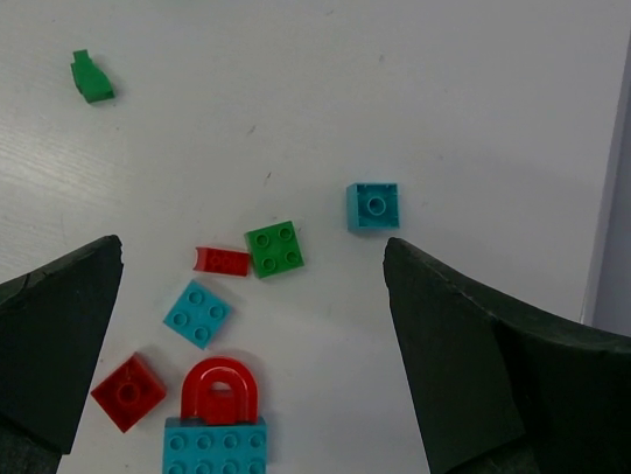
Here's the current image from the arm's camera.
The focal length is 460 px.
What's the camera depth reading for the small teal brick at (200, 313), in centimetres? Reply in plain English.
The camera is separated from the small teal brick at (200, 313) by 28.9cm.
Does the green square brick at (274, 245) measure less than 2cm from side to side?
no
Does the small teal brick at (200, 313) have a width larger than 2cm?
yes
